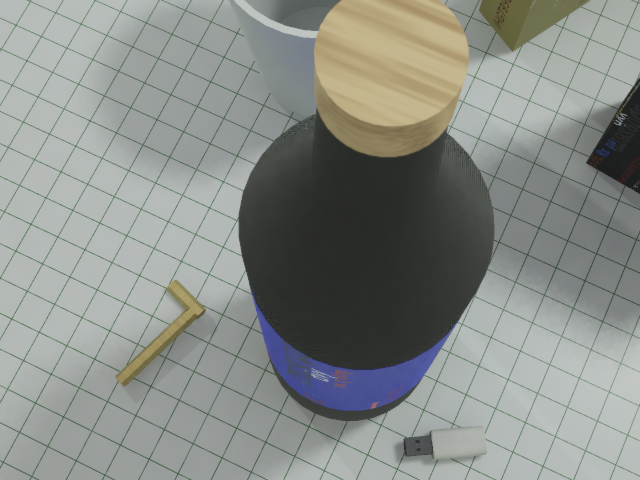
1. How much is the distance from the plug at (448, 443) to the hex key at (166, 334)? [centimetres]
Best guess: 13.6 centimetres.
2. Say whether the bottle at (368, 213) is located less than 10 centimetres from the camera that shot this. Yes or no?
No.
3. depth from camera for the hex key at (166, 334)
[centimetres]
49.3 centimetres.
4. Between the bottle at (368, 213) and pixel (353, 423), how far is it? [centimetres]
24.7 centimetres
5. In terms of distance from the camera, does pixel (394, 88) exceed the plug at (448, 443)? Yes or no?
No.
